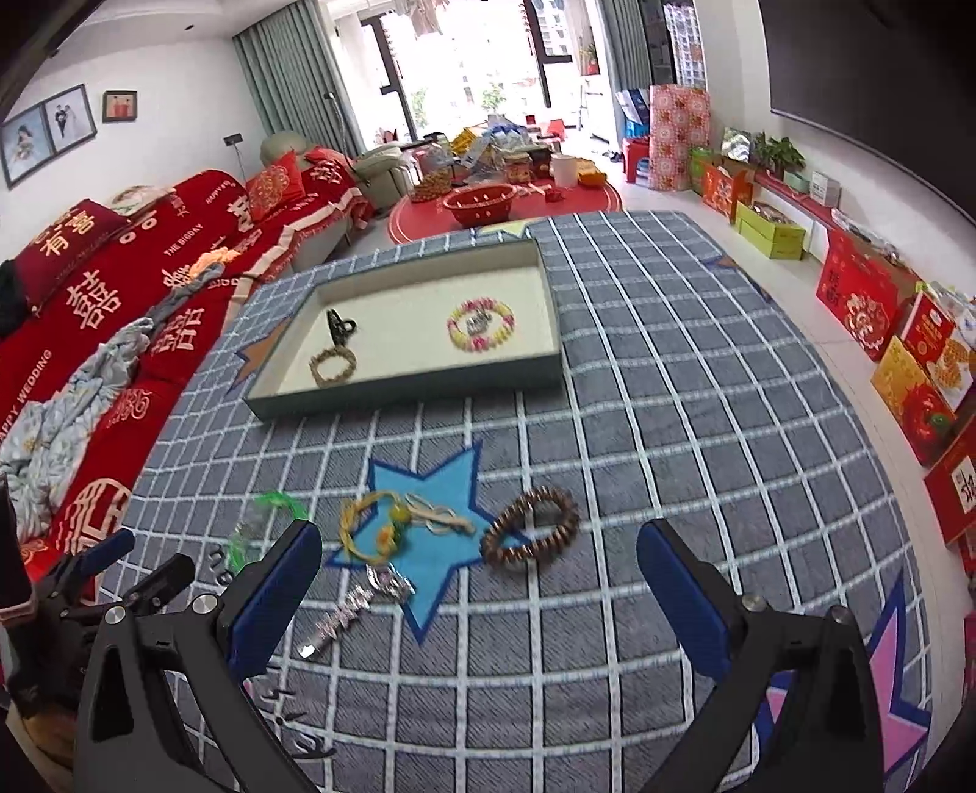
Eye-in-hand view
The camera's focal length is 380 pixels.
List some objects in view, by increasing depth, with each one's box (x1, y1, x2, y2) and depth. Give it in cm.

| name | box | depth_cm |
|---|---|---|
| brown beaded bracelet | [481, 486, 580, 565] | 20.2 |
| yellow bracelet | [339, 490, 475, 565] | 22.8 |
| green bracelet | [225, 491, 309, 575] | 24.3 |
| pink and yellow bracelet | [447, 298, 515, 352] | 32.6 |
| shallow rectangular box | [245, 240, 563, 420] | 35.3 |
| black hair clip | [327, 309, 357, 347] | 37.3 |
| red plastic basket | [443, 184, 517, 228] | 74.7 |
| red cushion | [246, 151, 305, 223] | 166.7 |
| red cushion | [303, 145, 350, 167] | 205.9 |

